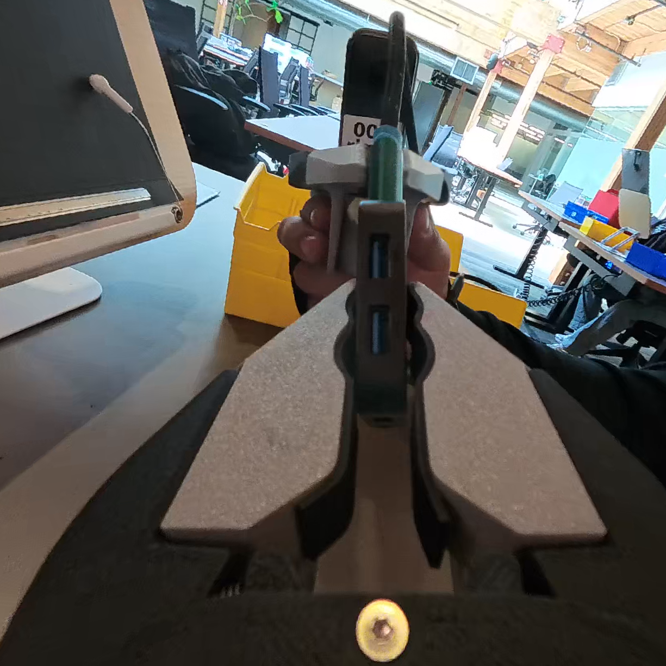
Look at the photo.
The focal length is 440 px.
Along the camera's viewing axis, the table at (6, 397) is 271mm out.
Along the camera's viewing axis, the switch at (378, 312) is 118mm out.
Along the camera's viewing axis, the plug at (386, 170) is 143mm out.
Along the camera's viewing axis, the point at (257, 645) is 51mm out.
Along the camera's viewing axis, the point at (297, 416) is 85mm out.
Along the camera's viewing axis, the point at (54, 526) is 217mm out.
